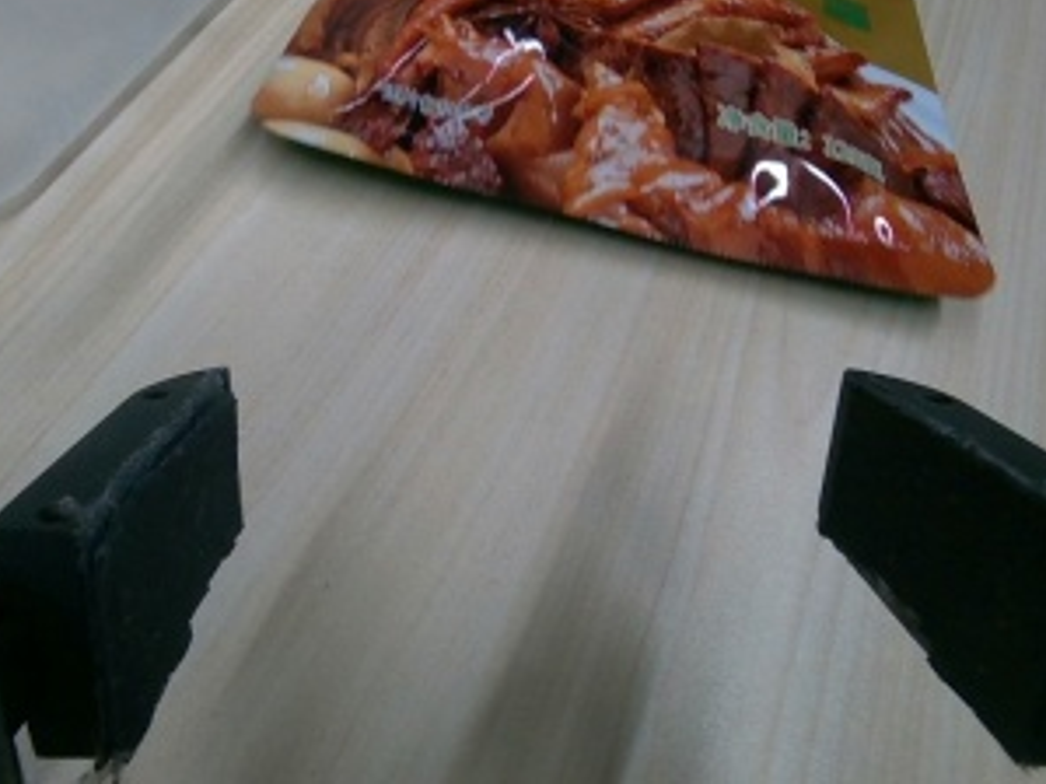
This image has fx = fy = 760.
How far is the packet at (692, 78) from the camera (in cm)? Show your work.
Physical size: about 15.6 cm
Edges: (315, 5), (947, 128)
Size in the image = sqrt((947 - 315)^2 + (128 - 5)^2) = 644 px
Distance = focal length * physical size / size in the image = 760 * 15.6 / 644 = 18.4 cm
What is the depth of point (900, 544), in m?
0.08
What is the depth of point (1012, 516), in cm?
6.8
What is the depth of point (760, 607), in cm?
13.0
